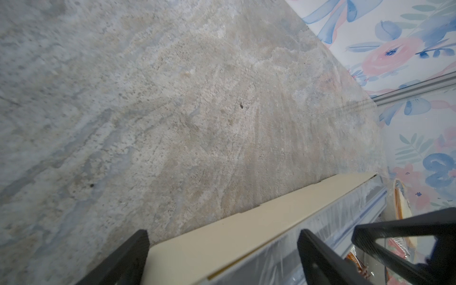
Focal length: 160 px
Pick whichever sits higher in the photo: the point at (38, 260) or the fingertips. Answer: the fingertips
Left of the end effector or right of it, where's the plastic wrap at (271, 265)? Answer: right
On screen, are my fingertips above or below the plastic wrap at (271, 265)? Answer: above
